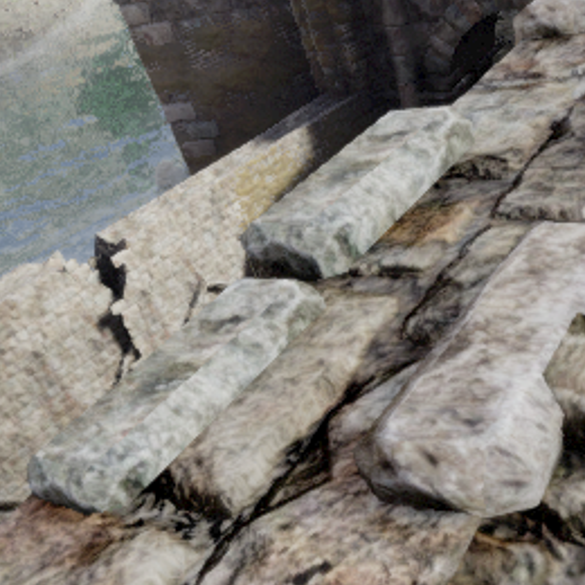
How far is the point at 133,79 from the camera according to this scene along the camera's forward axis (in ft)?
113

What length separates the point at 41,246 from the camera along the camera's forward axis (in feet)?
83.4

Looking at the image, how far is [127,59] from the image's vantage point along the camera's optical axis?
36.3 metres

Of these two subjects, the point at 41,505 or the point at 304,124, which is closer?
the point at 41,505

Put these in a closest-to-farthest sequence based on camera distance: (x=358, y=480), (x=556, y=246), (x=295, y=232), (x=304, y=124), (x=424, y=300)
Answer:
(x=358, y=480)
(x=556, y=246)
(x=424, y=300)
(x=295, y=232)
(x=304, y=124)

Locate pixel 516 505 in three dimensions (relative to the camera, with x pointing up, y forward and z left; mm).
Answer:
(-271, 879, -287)

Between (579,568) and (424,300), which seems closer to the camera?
(579,568)

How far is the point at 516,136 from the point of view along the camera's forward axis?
1768mm

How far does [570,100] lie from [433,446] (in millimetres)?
1307

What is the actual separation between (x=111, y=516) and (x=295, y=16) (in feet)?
43.9

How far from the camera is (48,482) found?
48.0 inches

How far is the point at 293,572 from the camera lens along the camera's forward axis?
0.94m

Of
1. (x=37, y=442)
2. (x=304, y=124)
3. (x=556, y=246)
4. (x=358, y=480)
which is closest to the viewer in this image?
(x=358, y=480)

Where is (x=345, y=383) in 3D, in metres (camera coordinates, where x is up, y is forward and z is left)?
(-0.15, 1.22, -0.10)

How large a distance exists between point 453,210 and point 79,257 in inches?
855

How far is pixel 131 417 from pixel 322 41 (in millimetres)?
12891

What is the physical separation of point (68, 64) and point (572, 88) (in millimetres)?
38268

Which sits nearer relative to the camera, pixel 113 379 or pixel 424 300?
pixel 424 300

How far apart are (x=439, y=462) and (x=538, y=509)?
0.14 m

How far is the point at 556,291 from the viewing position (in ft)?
3.54

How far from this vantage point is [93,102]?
33485 mm

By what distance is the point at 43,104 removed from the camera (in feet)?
113

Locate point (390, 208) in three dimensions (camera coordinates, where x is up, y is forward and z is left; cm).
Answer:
(19, 160, -23)
